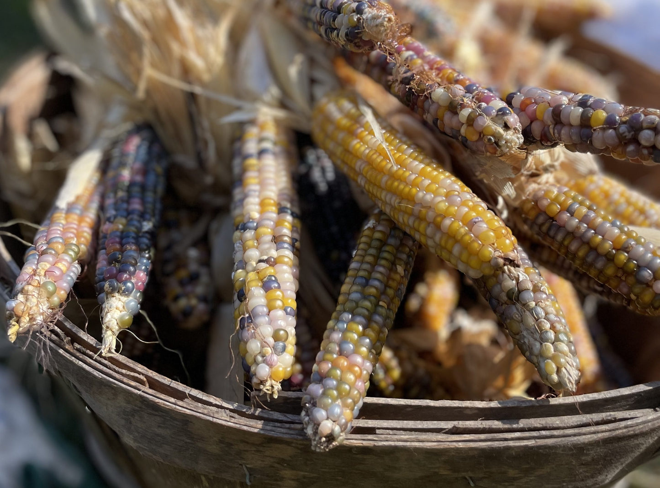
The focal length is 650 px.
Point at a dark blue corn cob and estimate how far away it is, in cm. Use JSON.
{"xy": [129, 229], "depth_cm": 30.6}
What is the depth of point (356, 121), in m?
0.314
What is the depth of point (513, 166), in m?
0.283
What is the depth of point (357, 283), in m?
0.276
